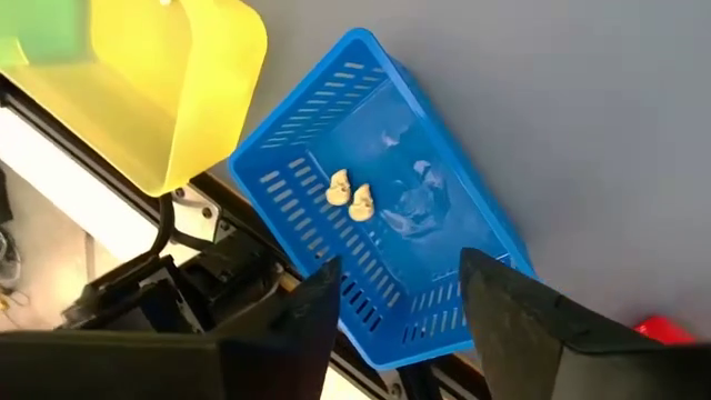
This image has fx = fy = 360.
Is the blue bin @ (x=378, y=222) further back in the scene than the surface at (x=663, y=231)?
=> yep
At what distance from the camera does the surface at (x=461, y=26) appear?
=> 179 mm
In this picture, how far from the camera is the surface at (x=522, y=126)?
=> 183 mm
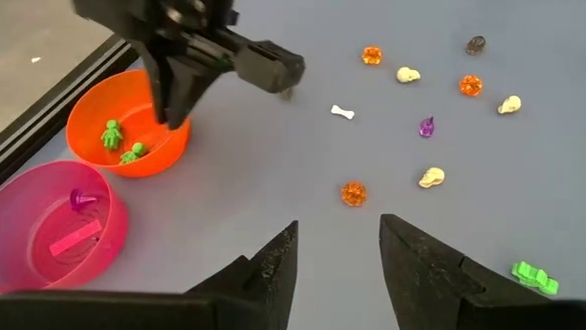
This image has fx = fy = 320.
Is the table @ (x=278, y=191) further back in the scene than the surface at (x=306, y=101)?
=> nope
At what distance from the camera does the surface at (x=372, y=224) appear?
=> 292 mm
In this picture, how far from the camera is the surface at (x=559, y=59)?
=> 365 mm
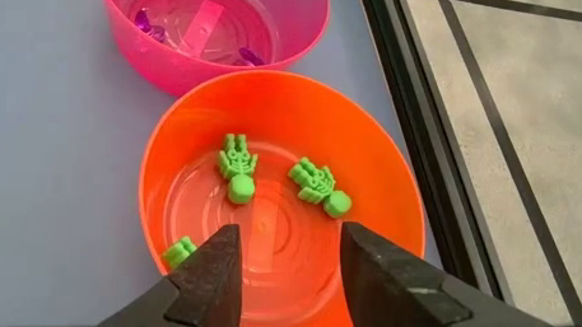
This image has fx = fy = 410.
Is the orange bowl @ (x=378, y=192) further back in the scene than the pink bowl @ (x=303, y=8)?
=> nope
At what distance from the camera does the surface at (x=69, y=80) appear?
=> 193 mm
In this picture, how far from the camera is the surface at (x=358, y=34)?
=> 289 mm
